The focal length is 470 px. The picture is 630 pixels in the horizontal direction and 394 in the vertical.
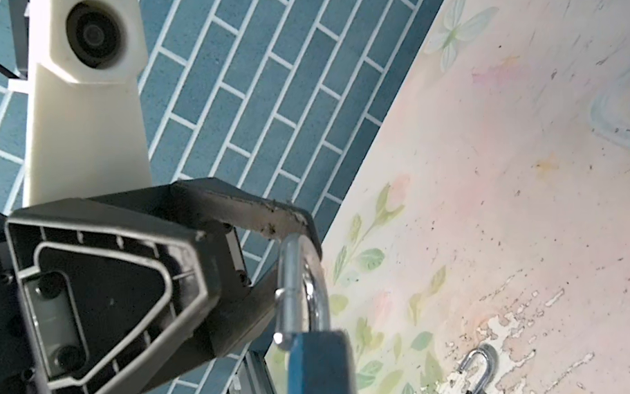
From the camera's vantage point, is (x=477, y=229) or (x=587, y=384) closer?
(x=587, y=384)

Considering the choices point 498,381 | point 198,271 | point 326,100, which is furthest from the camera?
point 326,100

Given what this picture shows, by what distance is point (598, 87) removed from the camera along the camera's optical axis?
1.203 feet

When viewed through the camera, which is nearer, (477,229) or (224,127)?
(477,229)

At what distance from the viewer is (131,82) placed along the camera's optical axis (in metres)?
0.169

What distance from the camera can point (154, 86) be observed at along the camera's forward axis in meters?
0.590

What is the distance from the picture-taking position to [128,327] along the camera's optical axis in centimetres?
14.2

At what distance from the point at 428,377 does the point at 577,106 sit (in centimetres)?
24.3

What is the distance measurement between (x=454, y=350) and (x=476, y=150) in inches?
7.17

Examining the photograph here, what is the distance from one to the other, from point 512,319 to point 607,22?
0.783ft

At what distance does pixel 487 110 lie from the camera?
18.32 inches

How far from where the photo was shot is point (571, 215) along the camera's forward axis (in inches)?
13.60

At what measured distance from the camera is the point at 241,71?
2.033 feet

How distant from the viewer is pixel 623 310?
0.948 ft

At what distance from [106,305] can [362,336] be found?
15.52 inches

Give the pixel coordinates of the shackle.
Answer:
[299,273]

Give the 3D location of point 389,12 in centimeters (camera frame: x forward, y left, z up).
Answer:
(66.2, -10.6, 23.9)

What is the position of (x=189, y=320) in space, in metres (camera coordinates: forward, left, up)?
(0.121, 0.033, -0.030)
